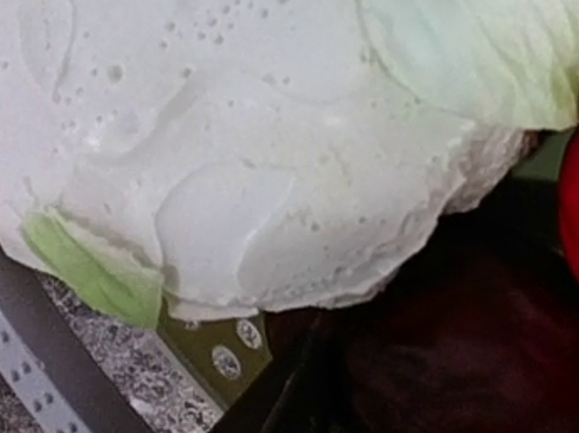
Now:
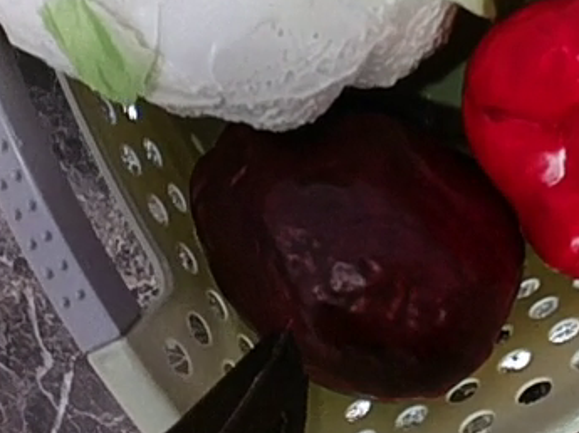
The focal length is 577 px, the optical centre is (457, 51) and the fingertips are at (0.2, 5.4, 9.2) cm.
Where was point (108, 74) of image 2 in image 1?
[116, 300]
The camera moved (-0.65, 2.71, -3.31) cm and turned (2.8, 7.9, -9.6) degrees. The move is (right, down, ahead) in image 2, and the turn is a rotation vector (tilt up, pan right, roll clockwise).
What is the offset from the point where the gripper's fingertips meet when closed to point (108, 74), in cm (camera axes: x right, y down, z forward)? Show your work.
Match in image 1: (116, 300)
Lens distortion: too large to triangulate
Estimated depth ≈ 9.6 cm
Right of the camera ≈ -6.7 cm
Down from the camera ≈ 0.4 cm
Offset = (right, down, depth) − fingertips = (-6.7, 0.4, 9.6) − (0.2, 5.4, 9.2) = (-6.9, -5.0, 0.4) cm
Between the fingers? no
